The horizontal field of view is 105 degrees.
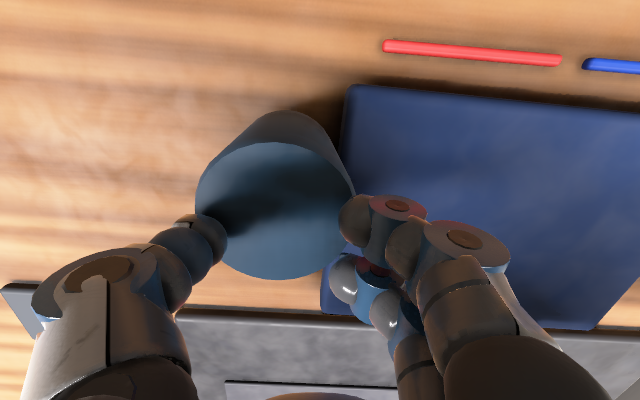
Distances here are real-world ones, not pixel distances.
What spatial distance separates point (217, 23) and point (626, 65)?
0.962 feet

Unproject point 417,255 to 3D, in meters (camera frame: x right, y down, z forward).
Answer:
(0.030, 0.017, 0.076)

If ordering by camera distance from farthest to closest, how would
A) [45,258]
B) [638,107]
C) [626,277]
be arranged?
[45,258], [626,277], [638,107]

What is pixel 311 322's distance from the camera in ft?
0.948

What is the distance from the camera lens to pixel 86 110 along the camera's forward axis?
0.648 ft

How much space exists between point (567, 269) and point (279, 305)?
0.293m

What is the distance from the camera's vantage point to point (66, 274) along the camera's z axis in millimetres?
67

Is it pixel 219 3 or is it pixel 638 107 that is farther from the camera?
pixel 638 107

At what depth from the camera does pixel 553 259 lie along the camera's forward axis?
0.221 m

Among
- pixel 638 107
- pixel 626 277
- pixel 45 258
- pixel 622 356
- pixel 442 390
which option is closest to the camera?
pixel 442 390

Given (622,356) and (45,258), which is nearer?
(45,258)

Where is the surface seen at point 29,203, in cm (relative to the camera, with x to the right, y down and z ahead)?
(-27.8, 0.3, 23.5)

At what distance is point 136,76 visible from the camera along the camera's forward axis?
187mm

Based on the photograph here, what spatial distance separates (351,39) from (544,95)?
0.518ft

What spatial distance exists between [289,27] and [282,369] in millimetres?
379

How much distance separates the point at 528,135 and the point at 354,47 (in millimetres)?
138

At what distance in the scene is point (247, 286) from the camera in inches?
11.15

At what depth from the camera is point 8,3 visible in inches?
6.57

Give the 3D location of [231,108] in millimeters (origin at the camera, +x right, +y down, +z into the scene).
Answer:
(-71, -73, 197)

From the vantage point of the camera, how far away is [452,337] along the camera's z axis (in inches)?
1.99

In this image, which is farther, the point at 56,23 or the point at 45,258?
the point at 45,258

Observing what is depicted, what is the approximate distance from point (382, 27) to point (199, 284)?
305 millimetres

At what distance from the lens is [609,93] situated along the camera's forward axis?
0.192 metres
